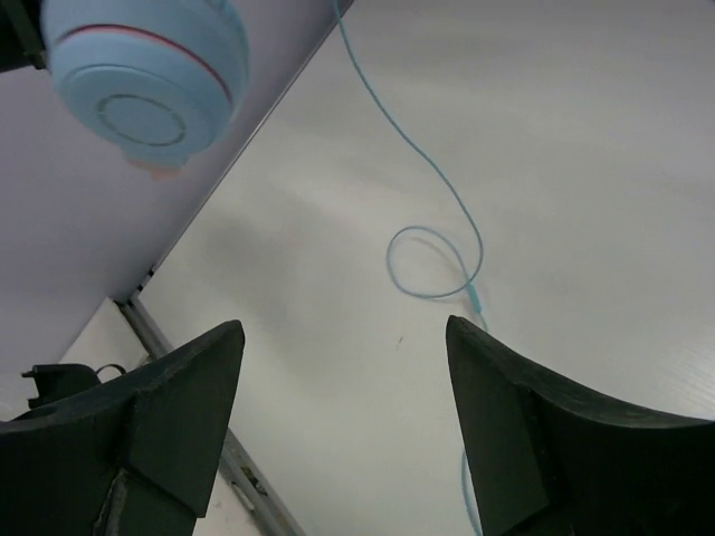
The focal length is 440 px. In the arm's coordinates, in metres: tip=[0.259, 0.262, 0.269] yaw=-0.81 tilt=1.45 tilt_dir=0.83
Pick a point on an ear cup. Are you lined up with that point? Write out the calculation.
Ear cup: pixel (150, 73)
Where the gripper would land if lowered vertically: (517, 445)
Gap right in the picture: about -0.045 m
Gap up in the picture: about 0.089 m
Picture right, in the arm's axes = (cos(yaw), sin(yaw)) = (cos(-0.81), sin(-0.81)) = (0.689, -0.724)
Picture up, in the arm's axes = (-sin(yaw), cos(yaw)) = (0.724, 0.689)
Move = gap right * picture right + gap up * picture up = -0.045 * (0.689, -0.724) + 0.089 * (0.724, 0.689) = (0.033, 0.094) m
New position = tip + move = (0.259, 0.262) + (0.033, 0.094) = (0.292, 0.356) m
Length of the move = sqrt(0.033^2 + 0.094^2) = 0.100 m
Lined up (within 0.02 m)? 0.100 >= 0.02, so no
